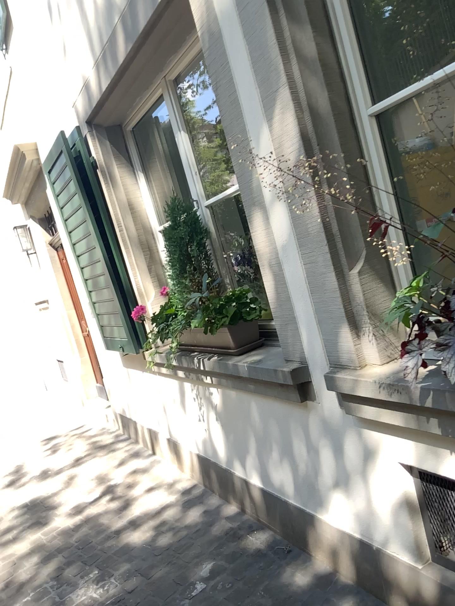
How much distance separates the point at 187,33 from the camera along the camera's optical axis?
2186 mm

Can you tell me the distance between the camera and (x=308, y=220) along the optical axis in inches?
64.3

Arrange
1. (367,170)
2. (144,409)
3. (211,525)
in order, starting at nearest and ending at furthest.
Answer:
(367,170) < (211,525) < (144,409)

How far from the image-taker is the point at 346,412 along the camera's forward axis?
1719mm

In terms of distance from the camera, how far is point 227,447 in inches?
106

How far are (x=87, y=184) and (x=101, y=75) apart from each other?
2.59 ft

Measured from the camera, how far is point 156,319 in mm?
2730

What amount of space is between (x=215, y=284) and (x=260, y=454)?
90cm

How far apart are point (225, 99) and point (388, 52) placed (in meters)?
0.60

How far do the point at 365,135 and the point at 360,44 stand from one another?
0.99 ft

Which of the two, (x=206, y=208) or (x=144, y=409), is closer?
(x=206, y=208)

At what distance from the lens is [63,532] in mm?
3109

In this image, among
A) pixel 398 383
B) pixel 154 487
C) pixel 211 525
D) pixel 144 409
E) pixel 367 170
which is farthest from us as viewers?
pixel 144 409

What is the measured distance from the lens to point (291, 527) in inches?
89.9

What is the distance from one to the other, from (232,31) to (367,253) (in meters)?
0.87

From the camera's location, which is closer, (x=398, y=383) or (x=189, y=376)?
(x=398, y=383)

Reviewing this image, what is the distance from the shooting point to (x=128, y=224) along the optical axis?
3275 millimetres

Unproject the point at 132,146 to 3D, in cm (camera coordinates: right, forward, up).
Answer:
(-61, 324, 99)

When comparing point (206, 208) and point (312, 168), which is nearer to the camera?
point (312, 168)

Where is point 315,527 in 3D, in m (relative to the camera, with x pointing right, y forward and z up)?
(0.36, 2.10, -0.94)

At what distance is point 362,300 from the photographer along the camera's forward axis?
5.21 ft

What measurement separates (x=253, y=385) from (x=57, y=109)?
2.61 m

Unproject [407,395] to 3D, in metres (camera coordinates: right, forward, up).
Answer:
(0.49, 1.39, -0.26)
